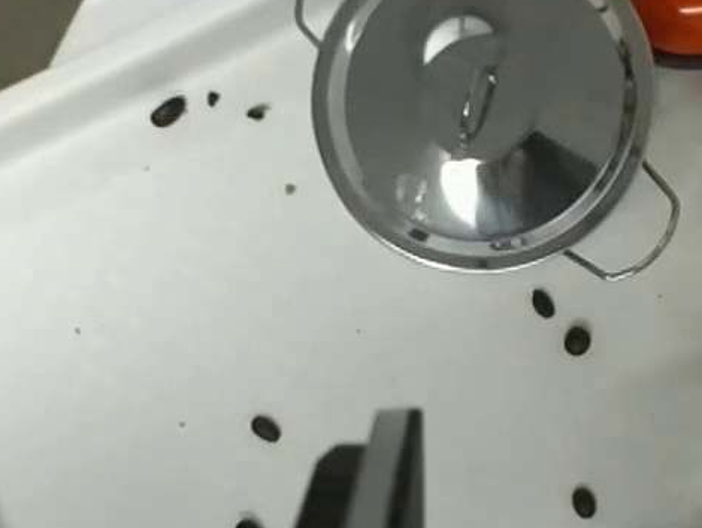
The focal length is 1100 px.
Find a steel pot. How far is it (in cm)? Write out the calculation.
Location: (481, 77)
Edges: (316, 140), (653, 79)
Apparent size = sqrt((653 - 316)**2 + (140 - 79)**2) = 342 px
Physical size ~ 9.8 cm
Depth = focal length * physical size / apparent size = 1100 * 9.8 / 342 = 31.5 cm
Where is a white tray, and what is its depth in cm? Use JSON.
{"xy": [75, 286], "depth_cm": 40.4}
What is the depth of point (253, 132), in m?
0.390
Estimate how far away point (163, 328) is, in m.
0.401
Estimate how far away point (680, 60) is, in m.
0.364
